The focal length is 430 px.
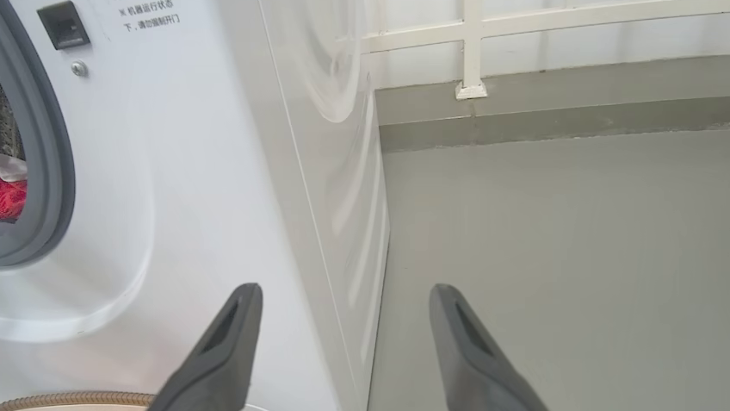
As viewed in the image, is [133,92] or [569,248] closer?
[133,92]

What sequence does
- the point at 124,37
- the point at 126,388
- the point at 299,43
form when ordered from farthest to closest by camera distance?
the point at 126,388, the point at 299,43, the point at 124,37

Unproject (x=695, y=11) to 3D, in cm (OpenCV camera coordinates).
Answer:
(62.6, -36.8, 84.0)

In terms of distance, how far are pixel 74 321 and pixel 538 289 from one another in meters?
0.544

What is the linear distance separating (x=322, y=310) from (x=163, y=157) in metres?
0.154

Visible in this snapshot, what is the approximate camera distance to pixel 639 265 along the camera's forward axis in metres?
0.587

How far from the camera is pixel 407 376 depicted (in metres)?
0.493

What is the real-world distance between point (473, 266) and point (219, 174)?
19.00 inches

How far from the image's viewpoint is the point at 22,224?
0.932ft

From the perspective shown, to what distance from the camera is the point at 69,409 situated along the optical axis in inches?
15.20

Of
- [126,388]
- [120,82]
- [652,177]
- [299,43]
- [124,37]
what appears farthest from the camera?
[652,177]

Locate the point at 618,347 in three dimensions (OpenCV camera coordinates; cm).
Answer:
(28.9, 16.3, 49.1)

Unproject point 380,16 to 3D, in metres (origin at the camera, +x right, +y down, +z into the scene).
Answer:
(0.030, -0.383, 0.872)

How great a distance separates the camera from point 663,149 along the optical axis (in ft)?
2.641

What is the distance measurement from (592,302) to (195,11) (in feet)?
1.830

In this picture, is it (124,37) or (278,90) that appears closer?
(124,37)

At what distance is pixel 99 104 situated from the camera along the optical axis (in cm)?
22.4

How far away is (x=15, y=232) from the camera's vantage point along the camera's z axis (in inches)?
11.44

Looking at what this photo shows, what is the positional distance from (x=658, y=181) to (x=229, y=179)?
2.494 ft

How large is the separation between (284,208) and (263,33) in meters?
0.095

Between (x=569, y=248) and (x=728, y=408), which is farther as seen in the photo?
(x=569, y=248)

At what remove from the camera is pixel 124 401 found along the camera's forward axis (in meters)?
0.373

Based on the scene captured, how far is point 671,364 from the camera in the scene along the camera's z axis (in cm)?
46.4
